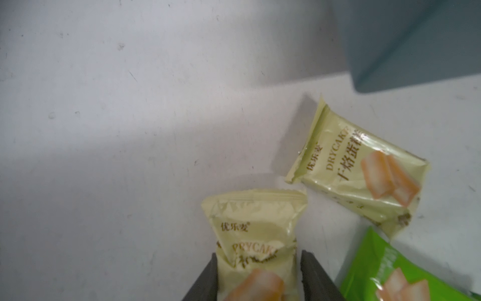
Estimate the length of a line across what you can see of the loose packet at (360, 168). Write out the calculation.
Actual size ≈ 4.5 cm
Edge pixels: (341, 204), (377, 137)
Size in pixels = √((377 − 341)² + (204 − 137)²) = 76 px
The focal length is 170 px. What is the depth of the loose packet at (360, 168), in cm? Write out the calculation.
Depth = focal length × actual size ÷ size in pixels = 170 × 4.5 ÷ 76 = 10.1 cm
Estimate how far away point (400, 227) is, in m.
0.098
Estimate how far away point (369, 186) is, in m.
0.101
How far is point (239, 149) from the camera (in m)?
0.116
